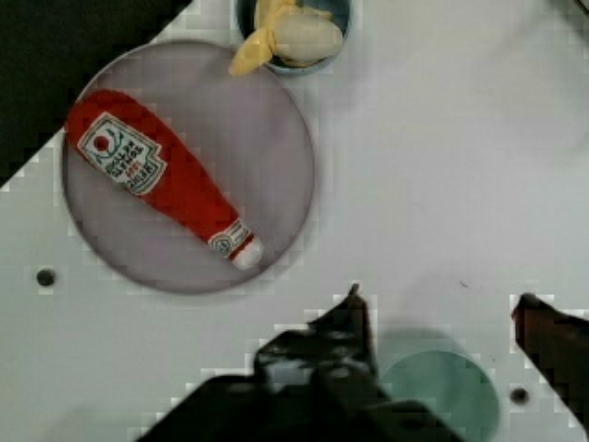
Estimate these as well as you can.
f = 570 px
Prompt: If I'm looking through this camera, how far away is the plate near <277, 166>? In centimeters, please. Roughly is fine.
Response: about 59cm

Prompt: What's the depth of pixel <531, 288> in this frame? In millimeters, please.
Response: about 577mm

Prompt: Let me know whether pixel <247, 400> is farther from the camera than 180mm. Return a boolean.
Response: false

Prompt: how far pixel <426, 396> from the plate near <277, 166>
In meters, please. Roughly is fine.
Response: about 0.28m

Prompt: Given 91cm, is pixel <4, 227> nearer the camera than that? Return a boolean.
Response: true

